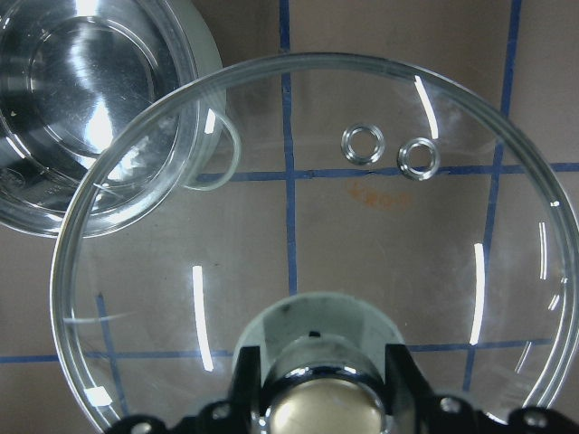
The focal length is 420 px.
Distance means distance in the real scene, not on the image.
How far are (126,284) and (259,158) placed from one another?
0.732ft

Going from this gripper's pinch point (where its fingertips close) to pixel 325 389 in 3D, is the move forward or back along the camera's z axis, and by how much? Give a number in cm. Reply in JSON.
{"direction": "back", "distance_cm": 2.3}

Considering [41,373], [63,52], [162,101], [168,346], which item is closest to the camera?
[162,101]

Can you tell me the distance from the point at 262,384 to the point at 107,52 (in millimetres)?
379

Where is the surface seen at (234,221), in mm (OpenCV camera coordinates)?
(-72, 9, 499)

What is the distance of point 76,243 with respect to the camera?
0.192 meters

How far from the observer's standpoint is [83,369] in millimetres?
201

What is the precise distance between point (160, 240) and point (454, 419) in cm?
44.7

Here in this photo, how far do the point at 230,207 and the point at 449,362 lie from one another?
1.149 feet

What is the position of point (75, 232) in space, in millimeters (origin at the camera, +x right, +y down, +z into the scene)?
(-101, 9, 191)

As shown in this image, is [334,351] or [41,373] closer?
[334,351]

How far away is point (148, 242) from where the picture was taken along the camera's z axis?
1.652 feet

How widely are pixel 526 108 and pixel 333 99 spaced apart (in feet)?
0.699

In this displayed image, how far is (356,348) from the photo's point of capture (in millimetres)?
151

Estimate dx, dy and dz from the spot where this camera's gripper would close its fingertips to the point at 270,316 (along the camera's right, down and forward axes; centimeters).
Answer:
(-2.0, -2.0, 0.5)

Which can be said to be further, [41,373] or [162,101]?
[41,373]

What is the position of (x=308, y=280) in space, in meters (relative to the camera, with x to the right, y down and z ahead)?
(0.017, 0.083, 0.524)

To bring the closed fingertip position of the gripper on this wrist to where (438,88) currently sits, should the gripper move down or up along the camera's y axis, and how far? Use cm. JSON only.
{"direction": "up", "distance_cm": 11.7}

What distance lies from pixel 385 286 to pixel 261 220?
178 millimetres

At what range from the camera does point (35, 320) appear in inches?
21.51

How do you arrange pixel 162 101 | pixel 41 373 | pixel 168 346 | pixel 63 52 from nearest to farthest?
pixel 162 101 < pixel 63 52 < pixel 168 346 < pixel 41 373

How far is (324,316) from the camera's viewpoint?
16.1cm

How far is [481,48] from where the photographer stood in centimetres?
44.0

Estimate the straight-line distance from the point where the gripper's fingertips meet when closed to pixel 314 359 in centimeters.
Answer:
2.0

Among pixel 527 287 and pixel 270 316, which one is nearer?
pixel 270 316

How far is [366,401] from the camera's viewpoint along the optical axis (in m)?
0.135

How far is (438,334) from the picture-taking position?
0.543 metres
